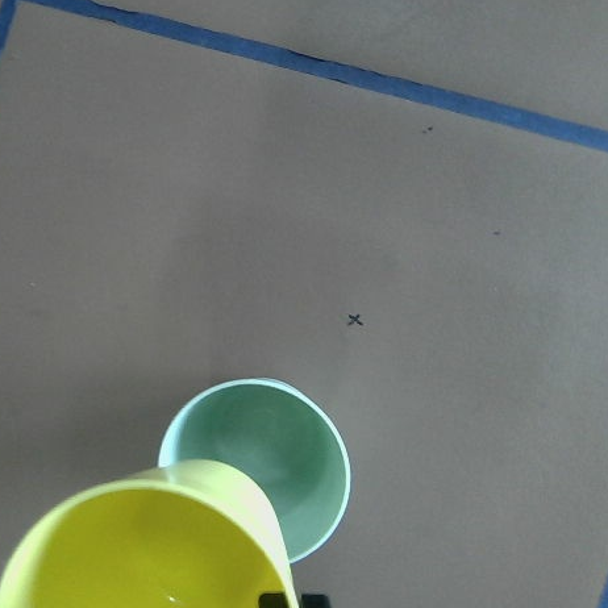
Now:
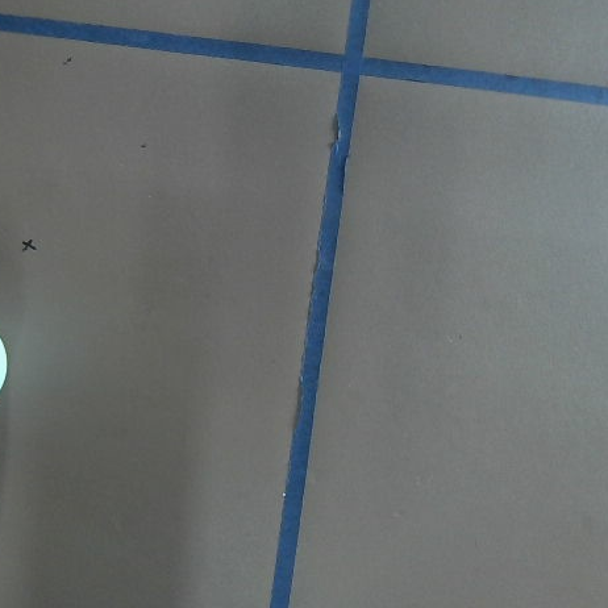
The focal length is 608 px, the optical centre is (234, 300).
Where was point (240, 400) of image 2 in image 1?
[559, 522]
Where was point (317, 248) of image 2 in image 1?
out of view
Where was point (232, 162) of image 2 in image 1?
[593, 266]
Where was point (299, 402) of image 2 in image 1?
out of view
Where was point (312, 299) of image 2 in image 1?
out of view
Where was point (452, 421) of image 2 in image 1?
out of view
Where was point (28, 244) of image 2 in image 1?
[355, 318]
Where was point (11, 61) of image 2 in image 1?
[366, 121]
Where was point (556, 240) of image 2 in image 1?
out of view
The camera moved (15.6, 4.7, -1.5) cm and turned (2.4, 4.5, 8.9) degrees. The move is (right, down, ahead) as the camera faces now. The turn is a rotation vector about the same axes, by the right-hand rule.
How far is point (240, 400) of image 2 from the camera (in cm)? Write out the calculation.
In image 1: (559, 522)
Lens distortion: small
Without the rotation = (559, 522) rotated by (-2.4, -4.5, -8.9) degrees = (535, 493)
Disparity in x = 535 - 240 = 295 px
Pixels from centre = 535 - 234 = 301 px
Depth = (focal length × move right - pixels from centre × move ahead) / disparity = (608 × 15.6 - 301 × (-1.5)) / 295 = (9484.8 - (-451.5)) / 295 = 9936.3 / 295 = 33.7 cm
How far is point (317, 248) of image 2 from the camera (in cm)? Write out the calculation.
In image 1: out of view, so can't triangulate
Depth ≈ 33.8 cm
